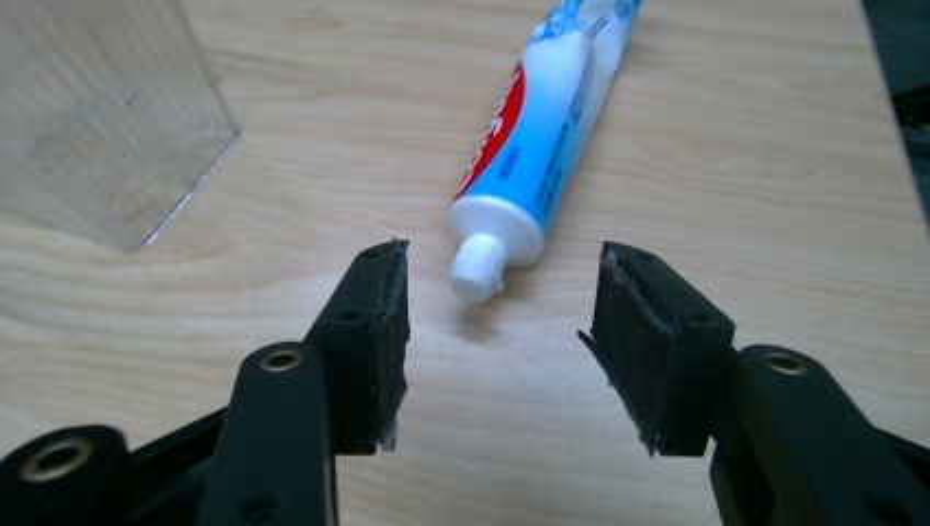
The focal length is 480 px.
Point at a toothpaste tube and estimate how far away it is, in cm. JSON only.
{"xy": [525, 161], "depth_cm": 16.9}
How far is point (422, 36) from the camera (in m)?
0.276
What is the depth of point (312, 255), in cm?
19.5
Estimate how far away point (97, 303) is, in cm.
18.7
